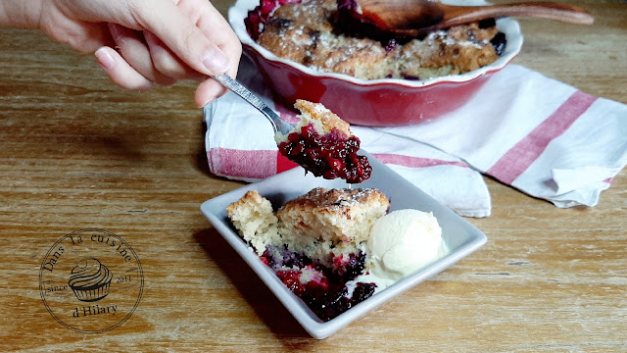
Between the scoop of vanilla ice cream and the red striped towel seen at [460, 141], the nearer to the camera turns out to be the scoop of vanilla ice cream.
The metal spoon seen at [255, 103] lies at a distance from the red striped towel seen at [460, 141] of about 0.196 m.
The estimated depth of the metal spoon seen at [255, 103] from the camera is 0.611 m.
Of point [148, 103] and the white square plate, the more distant from the viewpoint is point [148, 103].
